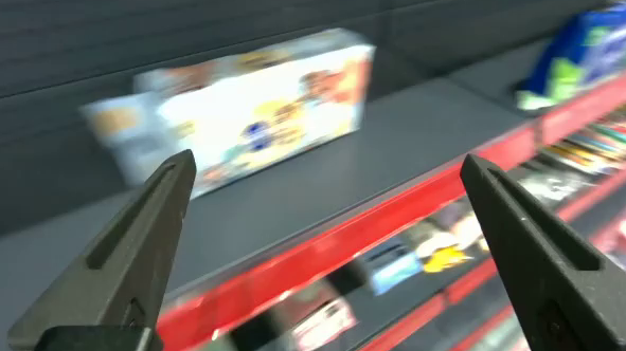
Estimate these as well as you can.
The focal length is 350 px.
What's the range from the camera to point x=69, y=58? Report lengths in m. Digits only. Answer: 0.404
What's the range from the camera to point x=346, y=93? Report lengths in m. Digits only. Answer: 0.366
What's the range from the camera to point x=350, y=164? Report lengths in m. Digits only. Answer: 0.374
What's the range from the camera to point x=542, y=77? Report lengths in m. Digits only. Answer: 0.455
